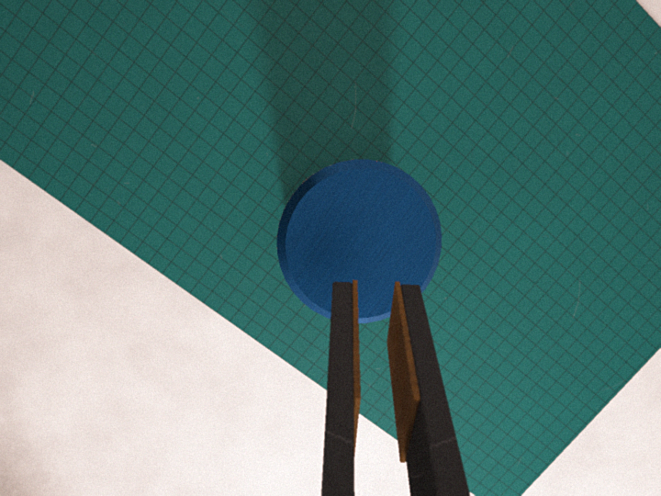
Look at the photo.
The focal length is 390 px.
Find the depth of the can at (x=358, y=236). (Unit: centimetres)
16.8 centimetres.
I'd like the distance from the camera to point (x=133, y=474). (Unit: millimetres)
The depth is 303 millimetres.
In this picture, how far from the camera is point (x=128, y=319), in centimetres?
The depth is 28.2 centimetres.
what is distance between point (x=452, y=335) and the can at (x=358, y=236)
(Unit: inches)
Close to 6.7 inches.
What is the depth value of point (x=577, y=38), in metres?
It's 0.266 metres away.
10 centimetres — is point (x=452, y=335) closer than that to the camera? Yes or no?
no
